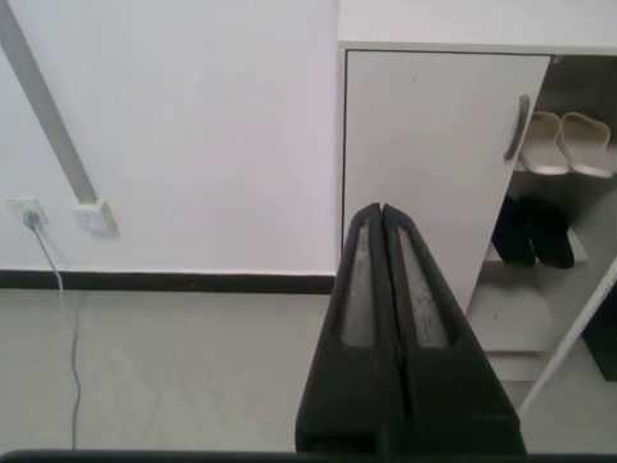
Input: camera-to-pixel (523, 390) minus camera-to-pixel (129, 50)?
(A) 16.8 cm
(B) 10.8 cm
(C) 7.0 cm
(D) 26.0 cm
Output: (A)
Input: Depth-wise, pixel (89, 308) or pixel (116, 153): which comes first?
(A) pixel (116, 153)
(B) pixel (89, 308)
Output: (A)
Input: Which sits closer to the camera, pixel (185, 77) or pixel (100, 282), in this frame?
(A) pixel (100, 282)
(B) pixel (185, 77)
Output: (B)
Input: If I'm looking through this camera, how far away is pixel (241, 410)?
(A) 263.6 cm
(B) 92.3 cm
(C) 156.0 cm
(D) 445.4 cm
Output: (B)
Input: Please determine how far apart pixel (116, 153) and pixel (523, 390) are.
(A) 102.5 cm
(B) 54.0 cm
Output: (A)
